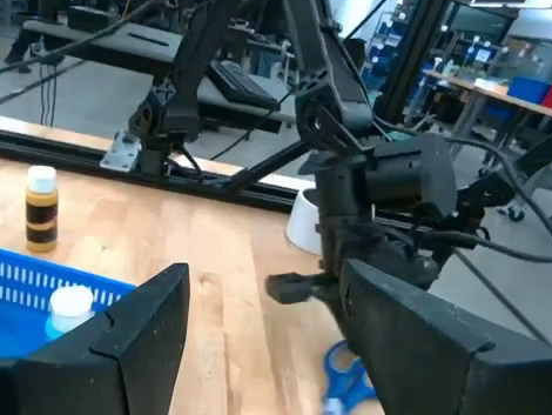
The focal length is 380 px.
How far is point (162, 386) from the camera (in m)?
0.08
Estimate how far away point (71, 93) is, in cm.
342.4
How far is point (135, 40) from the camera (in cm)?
110.8
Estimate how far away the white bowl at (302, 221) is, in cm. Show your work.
True size ≈ 9.3 cm
Opposite edges: (300, 191), (304, 251)
Size in pixels = √((304 − 300)² + (251 − 191)²) = 60 px
Depth = focal length × true size ÷ size in pixels = 380 × 9.3 ÷ 60 = 58.9 cm
